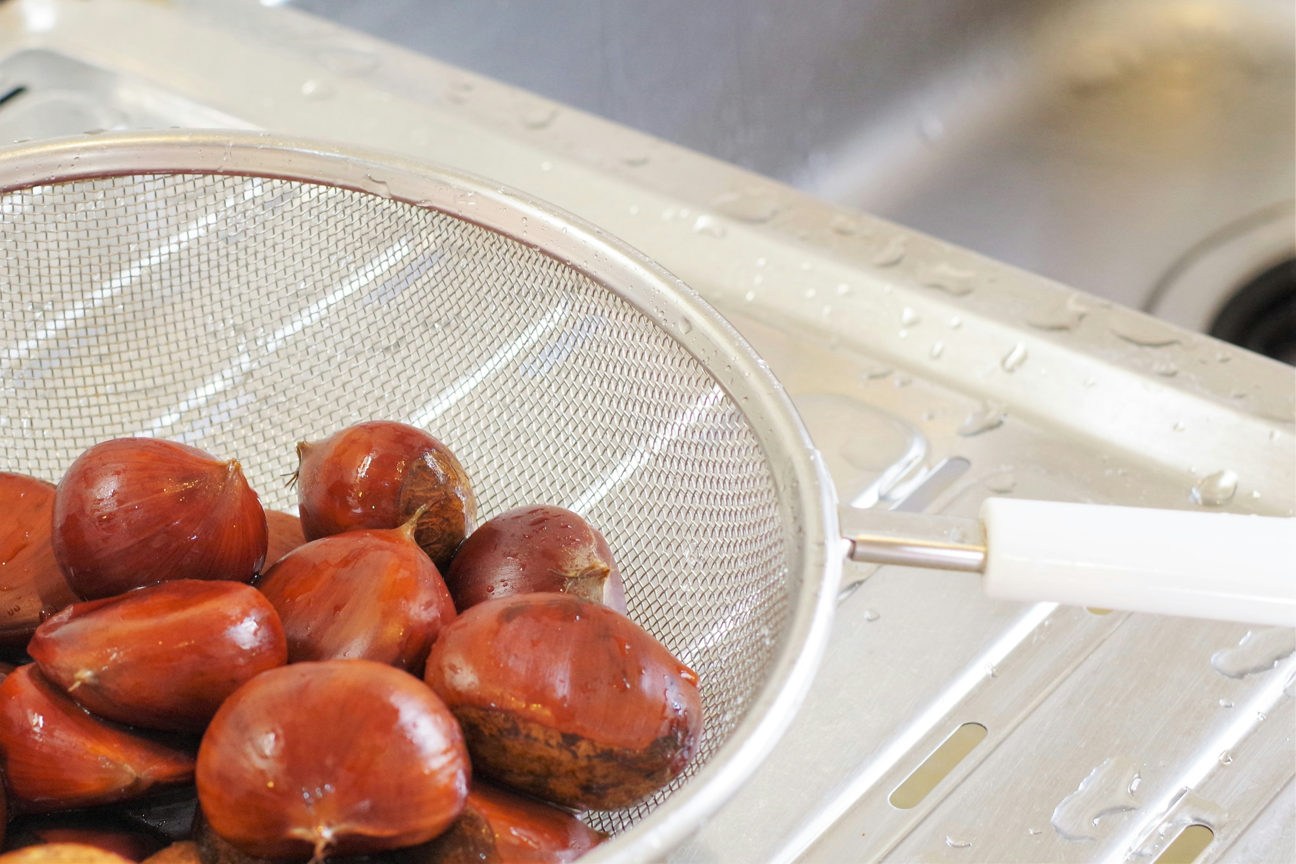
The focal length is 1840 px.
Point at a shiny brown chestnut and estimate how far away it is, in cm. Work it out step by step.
Pixel: (567, 700)
Edge pixels: (434, 645), (694, 751)
Span in the image = sqrt((694 - 434)**2 + (751 - 645)**2) = 281 px
Actual span ~ 3.7 cm
Depth = focal length * actual span / span in the image = 1840 * 3.7 / 281 = 24.2 cm
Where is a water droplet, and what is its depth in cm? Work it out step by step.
Pixel: (1097, 799)
Edge pixels: (1058, 832), (1137, 766)
Span in the image = sqrt((1137 - 1058)**2 + (832 - 766)**2) = 103 px
Actual span ~ 1.6 cm
Depth = focal length * actual span / span in the image = 1840 * 1.6 / 103 = 28.6 cm
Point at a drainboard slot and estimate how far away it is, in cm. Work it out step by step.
Pixel: (939, 767)
Edge pixels: (892, 806), (982, 726)
Span in the image = sqrt((982 - 892)**2 + (806 - 726)**2) = 120 px
Actual span ~ 2.0 cm
Depth = focal length * actual span / span in the image = 1840 * 2.0 / 120 = 30.7 cm
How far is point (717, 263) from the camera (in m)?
0.386
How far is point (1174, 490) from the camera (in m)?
0.340
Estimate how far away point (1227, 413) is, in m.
0.345
